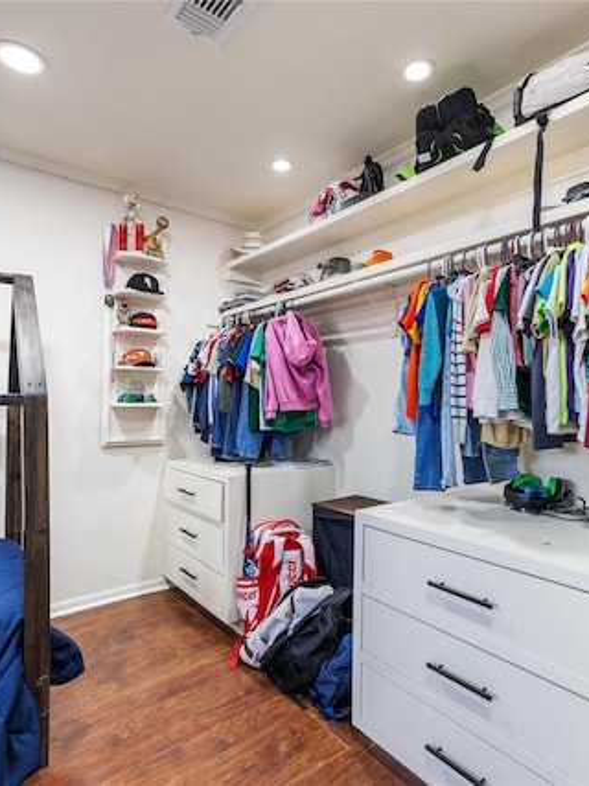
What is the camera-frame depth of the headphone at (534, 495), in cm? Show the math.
Opposite edges: (503, 489), (573, 497)
Actual span parallel to the image plane ≈ 22.8 cm
Span in the image = √((573 - 503)² + (497 - 489)²) = 70 px
Focal length ≈ 460 px
Distance = focal length · actual span / span in the image = 460 · 22.8 / 70 = 149.8 cm
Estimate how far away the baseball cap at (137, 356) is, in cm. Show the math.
Opposite edges: (119, 360), (156, 361)
Actual span parallel to the image plane ≈ 19.7 cm
Span in the image = √((156 - 119)² + (361 - 360)²) = 37 px
Distance = focal length · actual span / span in the image = 460 · 19.7 / 37 = 244.9 cm
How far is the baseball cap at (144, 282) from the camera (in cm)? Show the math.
Opposite edges: (125, 285), (163, 291)
Actual span parallel to the image plane ≈ 20.5 cm
Span in the image = √((163 - 125)² + (291 - 285)²) = 38 px
Distance = focal length · actual span / span in the image = 460 · 20.5 / 38 = 248.2 cm
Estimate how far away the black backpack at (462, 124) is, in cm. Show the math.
Opposite edges: (414, 167), (499, 127)
Actual span parallel to the image plane ≈ 32.3 cm
Span in the image = √((499 - 414)² + (167 - 127)²) = 94 px
Distance = focal length · actual span / span in the image = 460 · 32.3 / 94 = 158.1 cm
